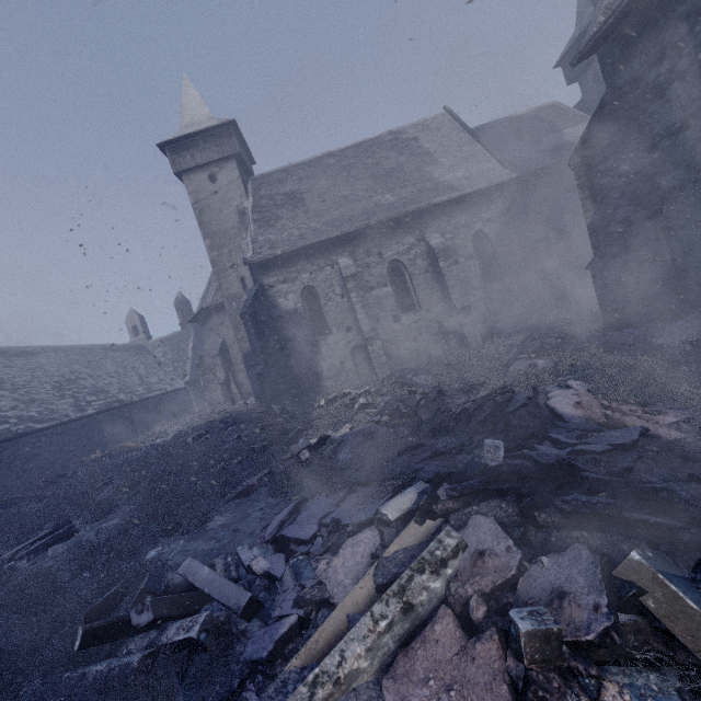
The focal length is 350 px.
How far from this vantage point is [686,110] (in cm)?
723

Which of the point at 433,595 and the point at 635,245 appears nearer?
the point at 433,595

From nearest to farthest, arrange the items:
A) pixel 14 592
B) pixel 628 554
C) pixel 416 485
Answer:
pixel 628 554
pixel 416 485
pixel 14 592

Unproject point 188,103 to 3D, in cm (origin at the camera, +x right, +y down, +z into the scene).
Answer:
(-936, -1430, 2030)

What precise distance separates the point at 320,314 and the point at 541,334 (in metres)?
9.90

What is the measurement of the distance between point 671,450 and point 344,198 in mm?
17442

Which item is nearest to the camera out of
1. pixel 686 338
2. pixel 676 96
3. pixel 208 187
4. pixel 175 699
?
pixel 175 699

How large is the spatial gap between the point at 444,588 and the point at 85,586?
4599mm

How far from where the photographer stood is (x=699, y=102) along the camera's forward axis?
6.96m

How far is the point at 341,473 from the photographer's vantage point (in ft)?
18.6

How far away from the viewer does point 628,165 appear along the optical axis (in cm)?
861

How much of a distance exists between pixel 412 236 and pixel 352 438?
499 inches

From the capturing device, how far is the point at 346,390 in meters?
11.8

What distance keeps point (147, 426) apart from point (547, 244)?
90.5 ft

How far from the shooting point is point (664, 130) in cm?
777

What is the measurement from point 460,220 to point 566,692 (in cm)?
1758

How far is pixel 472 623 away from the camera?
7.27 ft

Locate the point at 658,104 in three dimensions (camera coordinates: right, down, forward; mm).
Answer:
(6783, -5410, 7711)

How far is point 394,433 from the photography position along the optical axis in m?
6.63

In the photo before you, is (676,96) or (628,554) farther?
(676,96)

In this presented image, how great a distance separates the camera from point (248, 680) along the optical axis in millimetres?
2576

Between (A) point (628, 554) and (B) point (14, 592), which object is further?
(B) point (14, 592)

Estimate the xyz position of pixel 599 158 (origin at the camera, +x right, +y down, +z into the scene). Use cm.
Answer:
(632, -488, 889)
